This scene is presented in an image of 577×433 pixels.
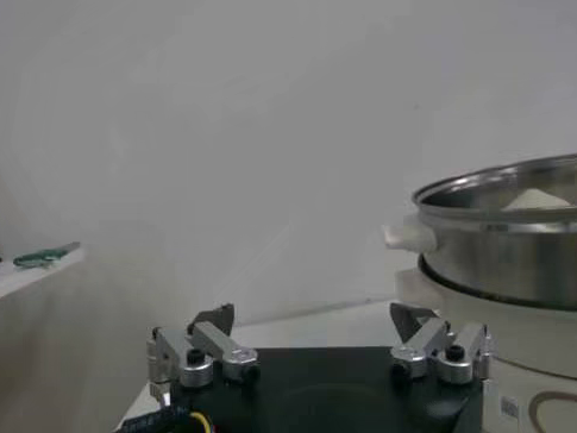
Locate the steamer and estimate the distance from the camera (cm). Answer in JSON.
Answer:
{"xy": [551, 246], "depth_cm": 26.3}

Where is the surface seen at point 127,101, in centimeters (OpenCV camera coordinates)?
(-27.4, -19.5, 66.7)

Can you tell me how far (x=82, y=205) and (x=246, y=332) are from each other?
1.213 feet

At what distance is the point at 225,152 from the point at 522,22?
52.8cm

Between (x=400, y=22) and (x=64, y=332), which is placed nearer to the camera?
(x=400, y=22)

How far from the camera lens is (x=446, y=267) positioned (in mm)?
347

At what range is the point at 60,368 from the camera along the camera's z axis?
0.751 metres

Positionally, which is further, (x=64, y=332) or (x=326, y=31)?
(x=64, y=332)

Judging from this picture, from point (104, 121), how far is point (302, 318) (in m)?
0.484

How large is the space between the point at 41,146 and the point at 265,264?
0.446 m

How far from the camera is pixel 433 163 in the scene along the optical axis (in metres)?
0.661

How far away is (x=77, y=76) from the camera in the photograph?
66.5 cm

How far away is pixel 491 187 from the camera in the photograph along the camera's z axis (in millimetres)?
468

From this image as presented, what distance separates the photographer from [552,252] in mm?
263

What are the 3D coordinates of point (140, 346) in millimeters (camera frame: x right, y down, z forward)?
(-279, 246, 737)

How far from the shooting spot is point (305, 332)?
0.634m

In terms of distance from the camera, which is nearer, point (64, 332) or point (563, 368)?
point (563, 368)

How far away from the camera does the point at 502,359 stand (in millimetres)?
314
